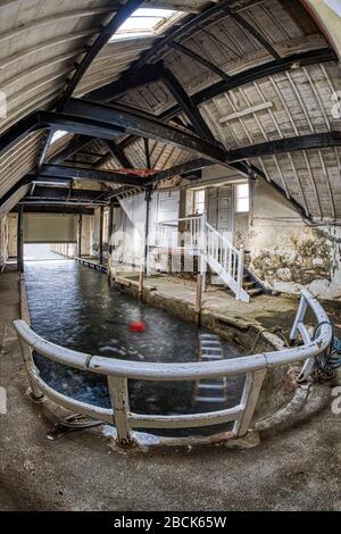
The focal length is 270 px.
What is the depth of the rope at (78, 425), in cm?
190.0
